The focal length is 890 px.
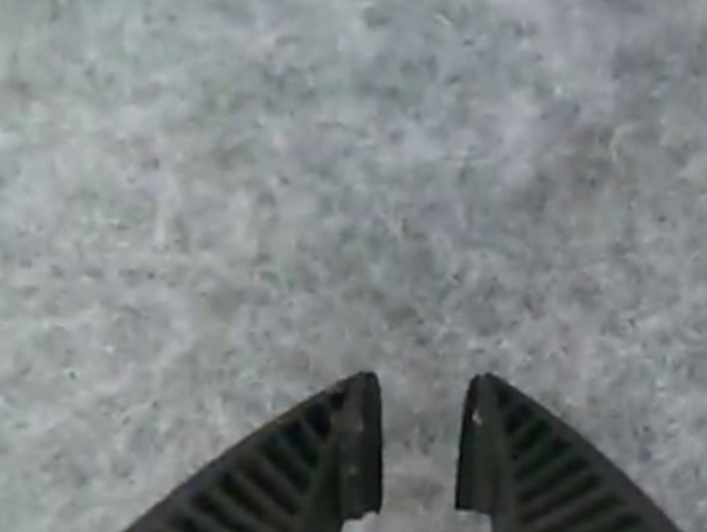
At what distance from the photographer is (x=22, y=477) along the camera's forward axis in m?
0.136

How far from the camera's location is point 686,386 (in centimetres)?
13.5

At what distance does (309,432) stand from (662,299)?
5.8 cm

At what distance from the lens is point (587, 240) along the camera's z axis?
0.435 feet

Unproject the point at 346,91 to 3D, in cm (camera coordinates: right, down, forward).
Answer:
(-0.1, -2.5, 13.0)

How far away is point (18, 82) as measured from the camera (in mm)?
130

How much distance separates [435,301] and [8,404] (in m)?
0.063

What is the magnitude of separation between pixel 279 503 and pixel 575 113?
2.77 inches

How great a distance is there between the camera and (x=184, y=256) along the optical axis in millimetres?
133

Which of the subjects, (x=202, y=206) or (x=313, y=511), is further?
(x=202, y=206)

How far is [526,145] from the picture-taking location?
0.431 ft

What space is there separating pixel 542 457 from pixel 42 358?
0.240ft

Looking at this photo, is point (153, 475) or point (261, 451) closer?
point (261, 451)

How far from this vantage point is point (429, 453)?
13.6cm

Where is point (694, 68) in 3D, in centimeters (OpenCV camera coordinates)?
(5.1, -3.0, 13.0)

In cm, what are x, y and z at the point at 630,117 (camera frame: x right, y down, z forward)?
(4.2, -2.2, 13.1)

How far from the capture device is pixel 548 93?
0.428 ft

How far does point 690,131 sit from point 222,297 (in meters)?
0.075

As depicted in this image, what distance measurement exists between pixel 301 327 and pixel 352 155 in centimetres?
2.7

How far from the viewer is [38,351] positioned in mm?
134

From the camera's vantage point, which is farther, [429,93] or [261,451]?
[429,93]
